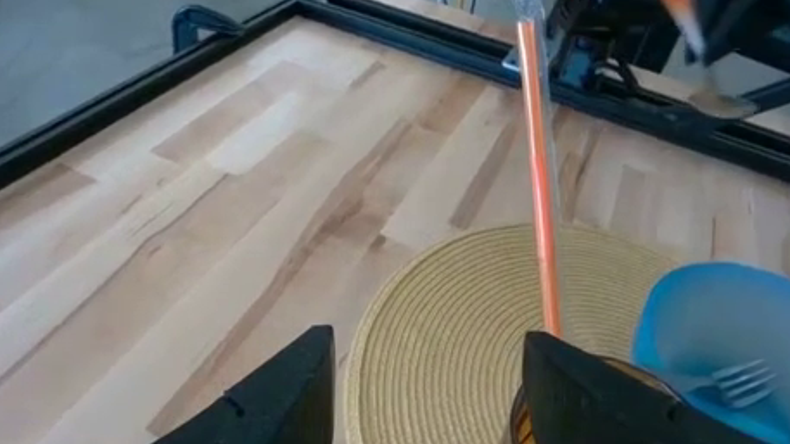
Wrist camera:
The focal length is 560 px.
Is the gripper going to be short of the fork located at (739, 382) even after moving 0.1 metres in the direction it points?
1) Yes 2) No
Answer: 1
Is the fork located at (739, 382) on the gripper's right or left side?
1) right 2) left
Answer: 1
